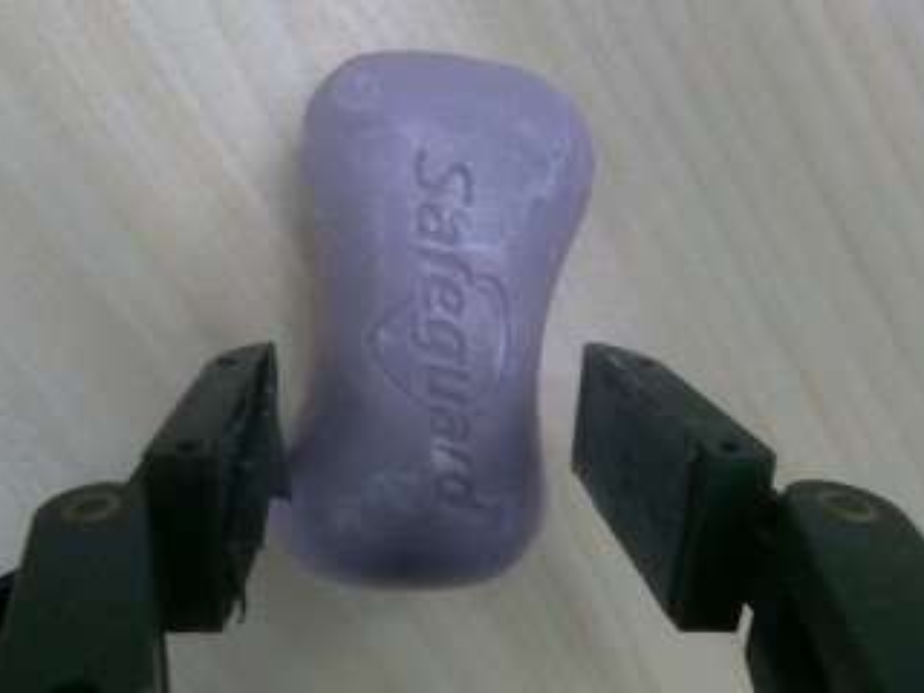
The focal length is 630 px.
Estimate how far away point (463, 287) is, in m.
0.101
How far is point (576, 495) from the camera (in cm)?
14.6
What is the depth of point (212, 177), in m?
0.123
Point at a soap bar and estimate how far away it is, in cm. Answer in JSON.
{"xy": [446, 140], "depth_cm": 9.9}
